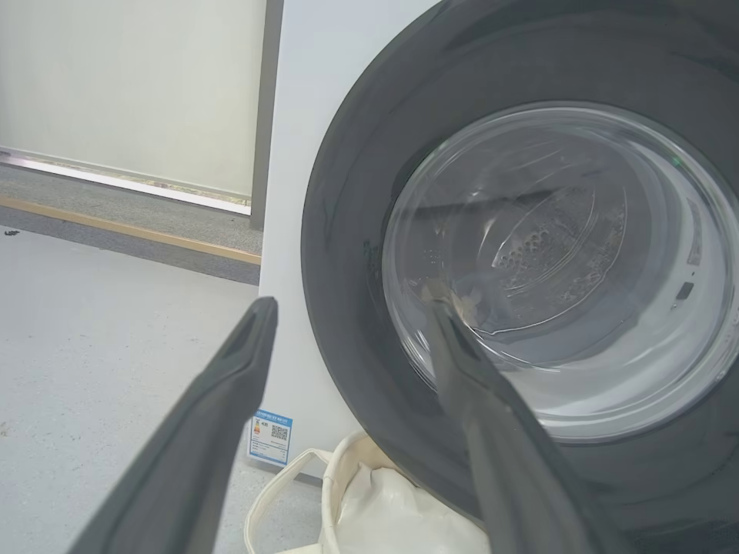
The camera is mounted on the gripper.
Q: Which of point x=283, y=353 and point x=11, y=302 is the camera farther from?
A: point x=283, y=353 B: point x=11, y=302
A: B: point x=11, y=302
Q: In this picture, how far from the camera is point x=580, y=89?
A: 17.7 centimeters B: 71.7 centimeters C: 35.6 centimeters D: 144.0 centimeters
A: C: 35.6 centimeters
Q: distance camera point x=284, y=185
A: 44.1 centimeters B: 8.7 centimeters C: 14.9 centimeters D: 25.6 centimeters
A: A: 44.1 centimeters
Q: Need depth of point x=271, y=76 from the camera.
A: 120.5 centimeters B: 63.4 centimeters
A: A: 120.5 centimeters
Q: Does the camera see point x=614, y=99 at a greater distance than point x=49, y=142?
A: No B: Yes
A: A: No
